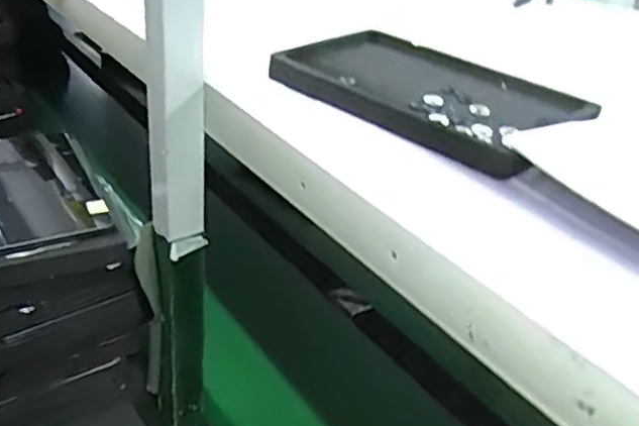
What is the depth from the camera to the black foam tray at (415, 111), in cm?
56.4
